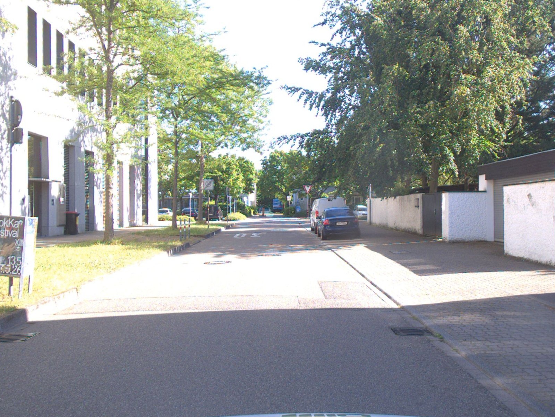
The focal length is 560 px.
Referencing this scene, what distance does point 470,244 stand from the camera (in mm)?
19944

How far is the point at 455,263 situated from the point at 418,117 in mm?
10486

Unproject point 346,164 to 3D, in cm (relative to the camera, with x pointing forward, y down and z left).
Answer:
(2462, -184, -305)

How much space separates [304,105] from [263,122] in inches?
756

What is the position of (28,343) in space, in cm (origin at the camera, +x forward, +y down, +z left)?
(671, 151, 293)

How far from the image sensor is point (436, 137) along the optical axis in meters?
24.2

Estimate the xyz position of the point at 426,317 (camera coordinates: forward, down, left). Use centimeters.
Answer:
(780, 145, -209)

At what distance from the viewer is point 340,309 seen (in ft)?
28.1

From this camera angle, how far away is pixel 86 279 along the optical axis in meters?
11.2

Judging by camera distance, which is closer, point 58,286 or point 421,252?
point 58,286

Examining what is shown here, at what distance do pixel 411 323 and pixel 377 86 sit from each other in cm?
1759

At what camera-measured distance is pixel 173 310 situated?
8540 mm

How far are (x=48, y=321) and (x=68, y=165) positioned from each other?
2189 centimetres

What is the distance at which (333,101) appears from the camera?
2393 cm

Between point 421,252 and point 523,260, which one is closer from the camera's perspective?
point 523,260

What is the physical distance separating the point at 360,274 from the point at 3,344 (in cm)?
829

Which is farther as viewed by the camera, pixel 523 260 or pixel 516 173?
pixel 516 173

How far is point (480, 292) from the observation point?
31.4 ft

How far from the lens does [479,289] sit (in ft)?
32.0

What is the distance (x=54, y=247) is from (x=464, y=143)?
1527 centimetres

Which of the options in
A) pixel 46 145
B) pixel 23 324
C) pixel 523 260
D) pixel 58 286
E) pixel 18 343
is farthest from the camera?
pixel 46 145

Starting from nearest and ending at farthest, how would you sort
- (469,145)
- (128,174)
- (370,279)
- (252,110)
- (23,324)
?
(23,324), (370,279), (469,145), (128,174), (252,110)

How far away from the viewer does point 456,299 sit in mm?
9102
